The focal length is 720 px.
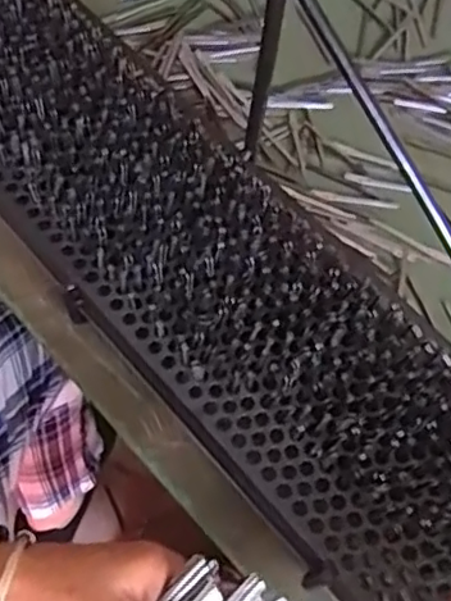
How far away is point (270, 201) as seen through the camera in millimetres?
453

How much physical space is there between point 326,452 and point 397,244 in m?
0.195

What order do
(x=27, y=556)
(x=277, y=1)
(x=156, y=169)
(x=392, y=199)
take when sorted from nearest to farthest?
(x=27, y=556) → (x=277, y=1) → (x=156, y=169) → (x=392, y=199)

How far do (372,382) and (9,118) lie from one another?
0.280 m

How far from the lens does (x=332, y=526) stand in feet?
1.280

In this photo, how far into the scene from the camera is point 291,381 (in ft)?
1.352

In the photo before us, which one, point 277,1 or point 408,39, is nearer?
point 277,1

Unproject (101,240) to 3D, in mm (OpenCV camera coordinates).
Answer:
(-76, -37, 440)

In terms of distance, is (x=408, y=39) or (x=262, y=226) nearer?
(x=262, y=226)

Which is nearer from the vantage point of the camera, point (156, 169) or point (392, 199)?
point (156, 169)

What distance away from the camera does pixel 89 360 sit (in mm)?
480

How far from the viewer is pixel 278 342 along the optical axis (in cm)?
41.8

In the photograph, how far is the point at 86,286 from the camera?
43.2cm

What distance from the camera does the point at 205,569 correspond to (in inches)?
12.56

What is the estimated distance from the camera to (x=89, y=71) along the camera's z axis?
47.6 centimetres

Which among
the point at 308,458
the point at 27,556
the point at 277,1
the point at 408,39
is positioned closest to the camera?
the point at 27,556

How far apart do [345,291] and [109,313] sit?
13.9cm

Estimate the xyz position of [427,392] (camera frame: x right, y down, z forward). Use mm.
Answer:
(112, 50, 409)

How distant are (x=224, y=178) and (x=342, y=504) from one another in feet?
0.663

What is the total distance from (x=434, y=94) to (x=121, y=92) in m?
0.275

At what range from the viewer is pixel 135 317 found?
426 millimetres

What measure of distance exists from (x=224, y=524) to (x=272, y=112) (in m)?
0.312

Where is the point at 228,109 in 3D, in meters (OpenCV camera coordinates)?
(0.003, -0.153, 0.568)
